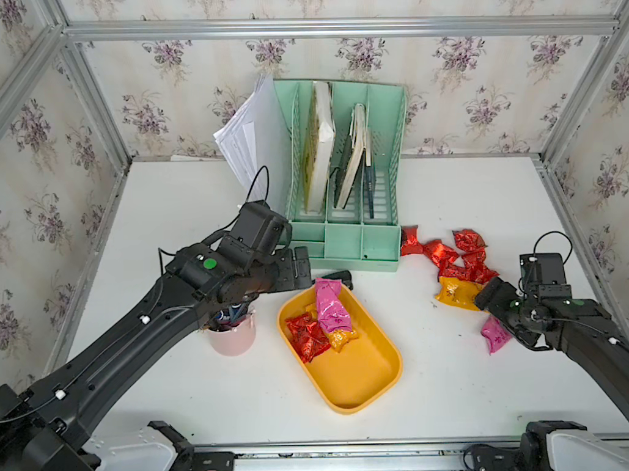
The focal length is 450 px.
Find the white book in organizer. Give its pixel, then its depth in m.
(321, 128), 0.909 m
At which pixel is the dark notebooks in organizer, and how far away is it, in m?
(356, 155), 0.978 m
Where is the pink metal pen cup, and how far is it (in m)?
(232, 339), 0.883 m
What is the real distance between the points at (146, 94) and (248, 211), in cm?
68.8
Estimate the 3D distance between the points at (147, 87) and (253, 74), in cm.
27.0
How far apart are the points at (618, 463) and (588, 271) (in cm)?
60.3
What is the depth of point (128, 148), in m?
1.240
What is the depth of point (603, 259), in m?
1.071
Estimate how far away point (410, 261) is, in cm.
101.2
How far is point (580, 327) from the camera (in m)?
0.581
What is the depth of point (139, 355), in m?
0.449
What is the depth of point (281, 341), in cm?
84.7
